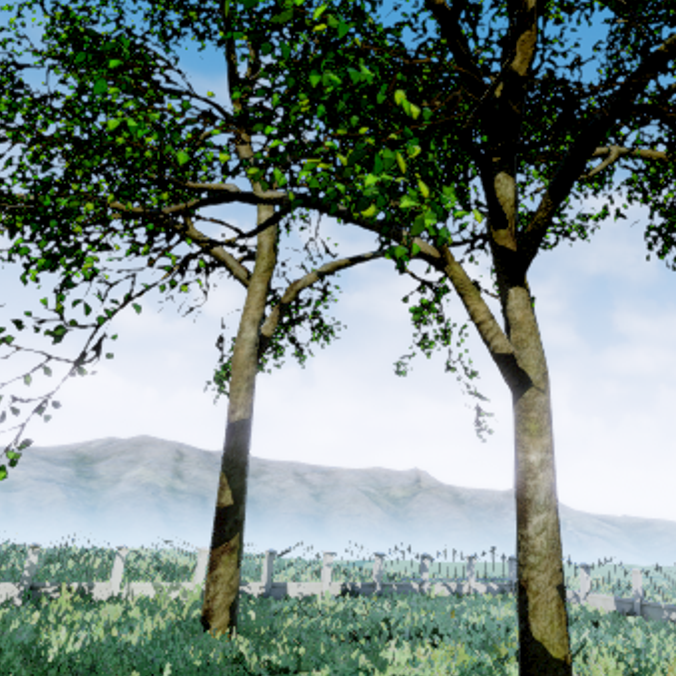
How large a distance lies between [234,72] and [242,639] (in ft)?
68.0

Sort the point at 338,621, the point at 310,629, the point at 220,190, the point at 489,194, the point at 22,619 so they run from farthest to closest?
the point at 338,621 > the point at 310,629 > the point at 22,619 > the point at 220,190 > the point at 489,194

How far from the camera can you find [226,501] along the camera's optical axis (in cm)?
2282

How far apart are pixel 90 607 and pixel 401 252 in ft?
80.4

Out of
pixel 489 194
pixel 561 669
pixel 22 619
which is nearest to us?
pixel 561 669

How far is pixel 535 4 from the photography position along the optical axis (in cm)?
1123

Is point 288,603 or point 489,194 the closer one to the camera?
point 489,194

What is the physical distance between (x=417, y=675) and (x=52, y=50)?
27.6 meters

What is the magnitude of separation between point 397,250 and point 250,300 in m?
18.9

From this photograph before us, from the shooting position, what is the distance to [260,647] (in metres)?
20.2

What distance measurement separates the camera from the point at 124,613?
25.1 metres

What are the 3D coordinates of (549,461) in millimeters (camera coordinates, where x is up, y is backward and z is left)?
(-1792, -9609, -3255)

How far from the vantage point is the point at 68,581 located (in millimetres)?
31210

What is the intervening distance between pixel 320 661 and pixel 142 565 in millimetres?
25395

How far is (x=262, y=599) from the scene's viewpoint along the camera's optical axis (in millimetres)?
31656

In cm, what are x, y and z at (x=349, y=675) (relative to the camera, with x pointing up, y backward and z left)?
(-874, -1869, -57)

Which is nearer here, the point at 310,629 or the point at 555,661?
the point at 555,661

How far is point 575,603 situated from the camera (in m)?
34.6

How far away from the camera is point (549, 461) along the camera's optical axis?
9.61m

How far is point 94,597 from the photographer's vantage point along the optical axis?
94.4ft

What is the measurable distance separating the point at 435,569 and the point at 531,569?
59659 mm

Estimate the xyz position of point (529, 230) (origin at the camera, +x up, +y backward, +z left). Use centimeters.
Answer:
(187, -1031, -330)
